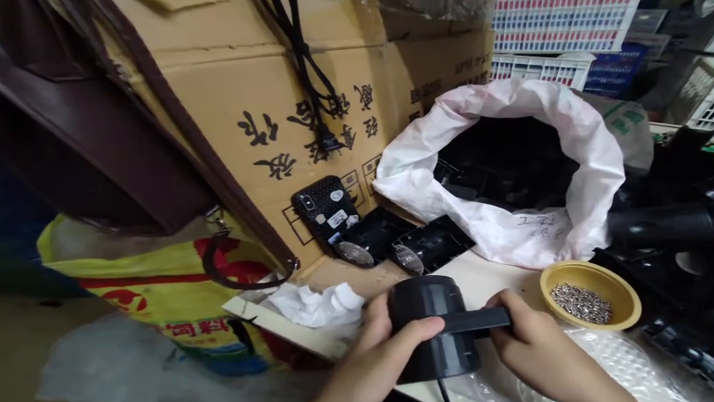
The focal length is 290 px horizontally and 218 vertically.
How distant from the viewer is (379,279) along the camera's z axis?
405 mm

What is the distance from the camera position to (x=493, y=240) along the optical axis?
0.425 m

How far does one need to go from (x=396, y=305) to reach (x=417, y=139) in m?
0.306

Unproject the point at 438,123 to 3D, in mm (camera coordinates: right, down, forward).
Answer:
(119, -155, 419)

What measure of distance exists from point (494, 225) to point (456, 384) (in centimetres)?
27.8

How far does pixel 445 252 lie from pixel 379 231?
11.0 centimetres

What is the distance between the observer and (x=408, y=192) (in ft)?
1.521

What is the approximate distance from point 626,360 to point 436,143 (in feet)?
1.402

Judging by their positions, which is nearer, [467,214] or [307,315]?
[307,315]

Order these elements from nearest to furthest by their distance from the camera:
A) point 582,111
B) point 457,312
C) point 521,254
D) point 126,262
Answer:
point 457,312, point 582,111, point 521,254, point 126,262

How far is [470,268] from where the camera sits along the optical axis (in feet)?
1.307

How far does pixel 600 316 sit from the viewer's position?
0.281 metres

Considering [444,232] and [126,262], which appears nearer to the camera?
[444,232]

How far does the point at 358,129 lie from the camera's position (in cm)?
41.6

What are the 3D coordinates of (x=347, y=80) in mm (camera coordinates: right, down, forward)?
(-10, -193, 366)

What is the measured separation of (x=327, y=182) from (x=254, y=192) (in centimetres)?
9.0

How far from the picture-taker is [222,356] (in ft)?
2.823

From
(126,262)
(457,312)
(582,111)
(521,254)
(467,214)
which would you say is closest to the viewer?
(457,312)

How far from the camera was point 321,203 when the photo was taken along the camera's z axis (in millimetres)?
393

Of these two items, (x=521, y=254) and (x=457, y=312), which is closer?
(x=457, y=312)

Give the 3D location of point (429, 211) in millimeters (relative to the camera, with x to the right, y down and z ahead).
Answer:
(112, 22, 444)

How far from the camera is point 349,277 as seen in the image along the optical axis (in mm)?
416

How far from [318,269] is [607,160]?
0.428m
